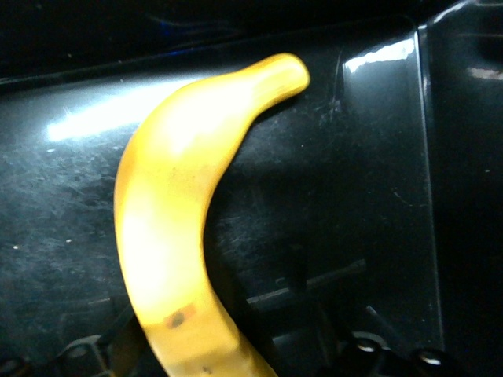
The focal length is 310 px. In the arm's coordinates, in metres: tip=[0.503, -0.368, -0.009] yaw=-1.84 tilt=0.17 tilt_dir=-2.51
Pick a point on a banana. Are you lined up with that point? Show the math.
Banana: pixel (177, 157)
Where the gripper would land: (234, 307)
Offset right in the image ~ -0.022 m
Offset up in the image ~ 0.083 m
Image right, in the arm's axes = (cos(yaw), sin(yaw)) = (cos(-1.84), sin(-1.84)) = (-0.266, -0.964)
Image up, in the arm's axes = (-sin(yaw), cos(yaw)) = (0.964, -0.266)
Move = offset right * image right + offset up * image up = -0.022 * (-0.266, -0.964) + 0.083 * (0.964, -0.266) = (0.086, -0.001) m
Goal = tip + move = (0.503, -0.368) + (0.086, -0.001) = (0.589, -0.369) m
Distance to move = sqrt(0.086**2 + (-0.001)**2) = 0.086 m
Lined up (within 0.02 m)? 0.086 >= 0.02, so no
